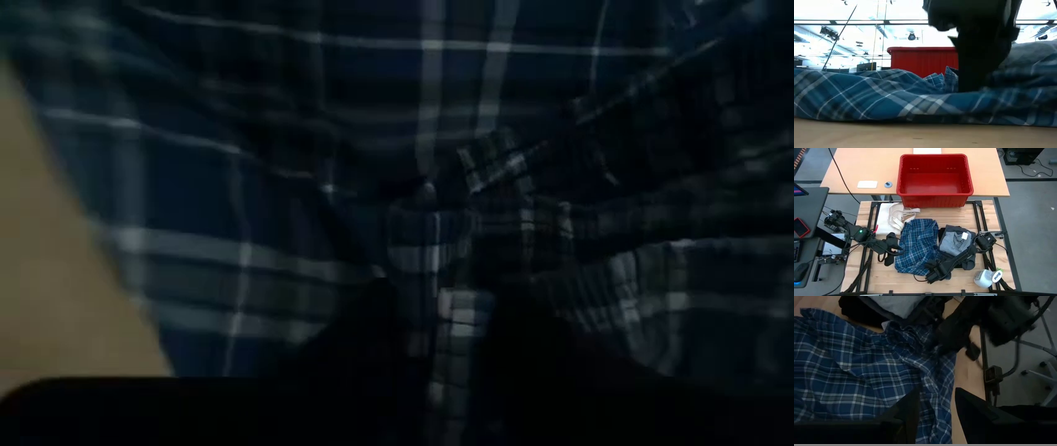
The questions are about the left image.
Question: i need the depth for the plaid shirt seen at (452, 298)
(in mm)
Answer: 104 mm.

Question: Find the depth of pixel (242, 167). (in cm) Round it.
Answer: 12 cm.

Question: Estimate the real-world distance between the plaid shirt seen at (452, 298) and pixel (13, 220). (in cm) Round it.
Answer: 12 cm.

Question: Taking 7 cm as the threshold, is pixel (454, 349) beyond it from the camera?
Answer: Yes.

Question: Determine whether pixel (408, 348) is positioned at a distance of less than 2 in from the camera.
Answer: No.

